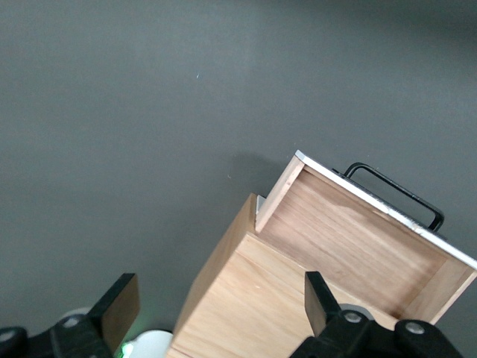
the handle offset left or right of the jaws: 311 millimetres to the right
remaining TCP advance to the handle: 272 millimetres
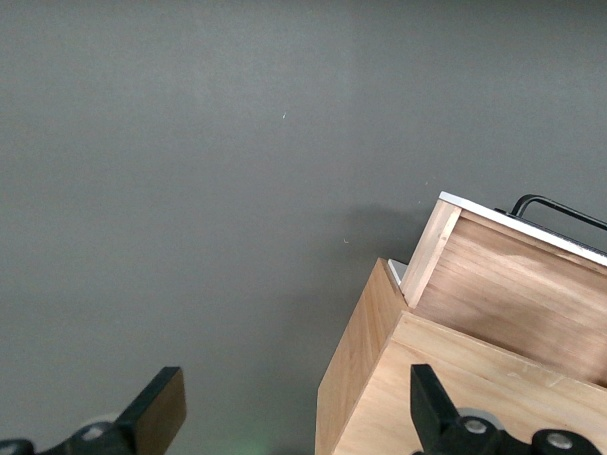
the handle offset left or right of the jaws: 232 millimetres to the right
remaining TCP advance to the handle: 267 millimetres
